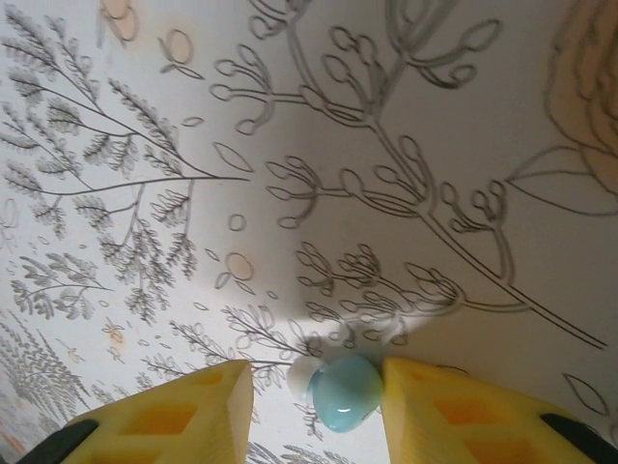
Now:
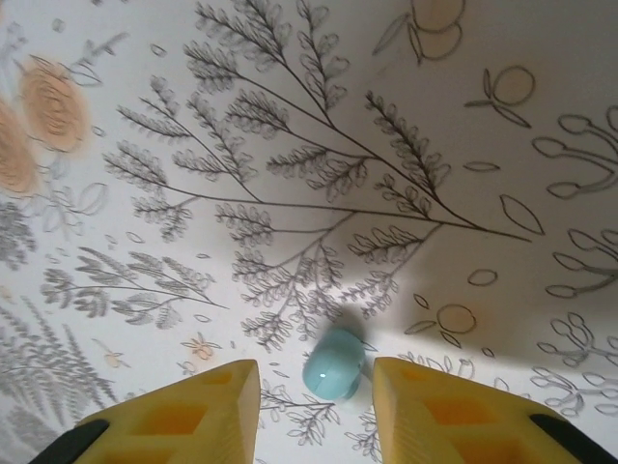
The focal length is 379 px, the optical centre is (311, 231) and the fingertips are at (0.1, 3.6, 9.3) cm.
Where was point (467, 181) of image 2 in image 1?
[190, 136]
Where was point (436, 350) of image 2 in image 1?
[241, 300]
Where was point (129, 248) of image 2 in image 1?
[44, 251]
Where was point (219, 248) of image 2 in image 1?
[88, 237]
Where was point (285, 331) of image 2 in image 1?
[151, 303]
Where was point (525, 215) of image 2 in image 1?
[234, 156]
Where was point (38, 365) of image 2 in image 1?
[37, 371]
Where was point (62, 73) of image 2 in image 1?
out of view
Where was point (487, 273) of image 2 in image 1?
[237, 217]
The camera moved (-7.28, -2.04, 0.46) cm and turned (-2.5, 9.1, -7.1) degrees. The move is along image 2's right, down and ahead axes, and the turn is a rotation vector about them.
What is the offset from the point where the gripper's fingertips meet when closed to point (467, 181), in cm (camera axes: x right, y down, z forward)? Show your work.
In image 1: (190, 136)
Lens distortion: small
Without the rotation = (190, 136) rotated by (2.5, -9.1, 7.1) degrees = (133, 92)
Parallax in x = 133 - 467 = -334 px
Pixels from centre = 133 - 311 = -178 px
Depth = (focal length · move right - pixels from centre · move ahead) / parallax = (379 · (-7.28) - (-178) · 0.46) / (-334) = (-2759.12 - (-81.88)) / (-334) = -2677.24 / (-334) = 8.0 cm
Right of the camera = (x - centre x) · depth / focal length = (467 - 311) · 8.0 / 379 = 3.3 cm
Down from the camera = (y - centre y) · depth / focal length = (181 - 231) · 8.0 / 379 = -1.1 cm
From the fingertips = (right, down, depth) - fingertips = (3.3, -1.1, 8.0) - (0.1, 3.6, 9.3) = (3.2, -4.7, -1.3) cm
If I closed now, would that point be between the fingertips? no
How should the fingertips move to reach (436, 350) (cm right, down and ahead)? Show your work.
In image 1: (241, 300)
Lens distortion: small
Without the rotation = (241, 300) rotated by (2.5, -9.1, 7.1) degrees = (170, 272)
Parallax in x = 170 - 436 = -266 px
Pixels from centre = 170 - 311 = -141 px
Depth = (focal length · move right - pixels from centre · move ahead) / parallax = (379 · (-7.28) - (-141) · 0.46) / (-266) = (-2759.12 - (-64.86)) / (-266) = -2694.26 / (-266) = 10.1 cm
Right of the camera = (x - centre x) · depth / focal length = (436 - 311) · 10.1 / 379 = 3.3 cm
Down from the camera = (y - centre y) · depth / focal length = (350 - 231) · 10.1 / 379 = 3.2 cm
From the fingertips = (right, down, depth) - fingertips = (3.3, 3.2, 10.1) - (0.1, 3.6, 9.3) = (3.2, -0.4, 0.8) cm
If I closed now, would that point be between the fingertips? maybe
